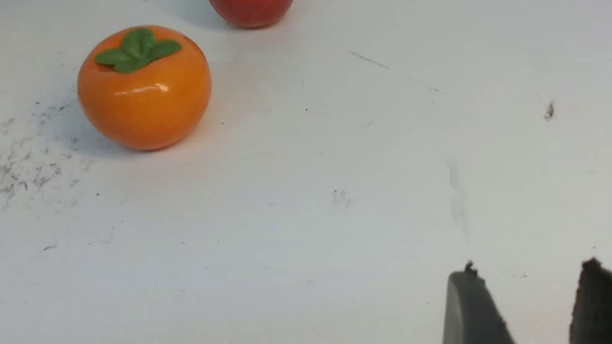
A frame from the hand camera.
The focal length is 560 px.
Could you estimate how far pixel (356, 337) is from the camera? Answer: It's roughly 25.3 centimetres from the lens.
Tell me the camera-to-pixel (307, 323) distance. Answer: 26.1 centimetres from the camera.
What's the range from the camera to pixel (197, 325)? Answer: Around 26.7 centimetres.
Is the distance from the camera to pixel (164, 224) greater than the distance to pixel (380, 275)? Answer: Yep
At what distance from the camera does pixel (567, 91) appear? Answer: It's 37.1 centimetres away.
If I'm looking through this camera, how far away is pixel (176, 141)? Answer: Maybe 36.2 centimetres.
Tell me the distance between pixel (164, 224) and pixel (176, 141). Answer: ~6.6 centimetres
